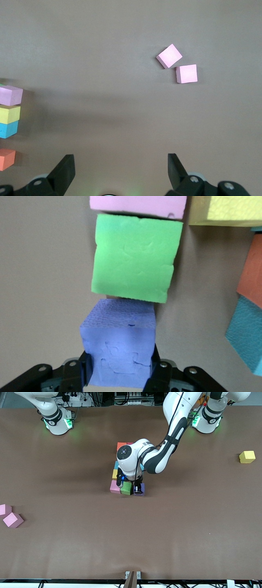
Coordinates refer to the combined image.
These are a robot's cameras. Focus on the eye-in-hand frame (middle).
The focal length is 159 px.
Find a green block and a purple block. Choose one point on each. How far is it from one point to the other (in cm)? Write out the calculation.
Green block: at (135, 263), depth ≈ 11.8 cm
Purple block: at (119, 347), depth ≈ 12.2 cm
Offset across the image ≈ 6.5 cm
Depth offset = 12.2 - 11.8 = 0.4 cm
Straight-line distance = sqrt(offset across the image^2 + depth offset^2) = sqrt(6.5^2 + 0.4^2) = 6.5 cm
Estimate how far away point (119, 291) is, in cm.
12.5
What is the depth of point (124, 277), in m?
0.121
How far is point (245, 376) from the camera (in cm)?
21.1
